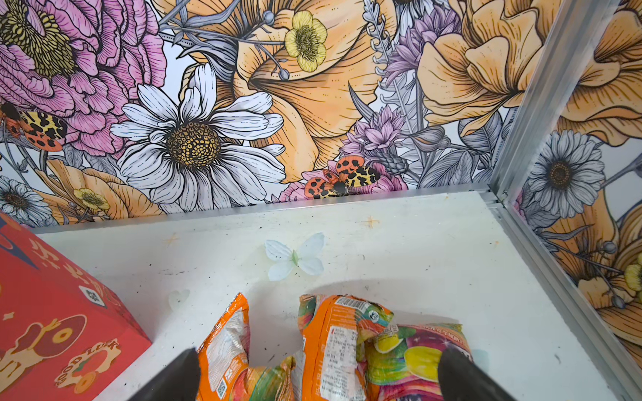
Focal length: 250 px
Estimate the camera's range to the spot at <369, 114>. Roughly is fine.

around 420 millimetres

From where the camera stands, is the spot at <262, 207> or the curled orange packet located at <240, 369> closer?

the curled orange packet located at <240, 369>

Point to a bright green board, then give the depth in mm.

can't see any bright green board

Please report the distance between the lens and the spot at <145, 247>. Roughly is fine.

around 459 millimetres

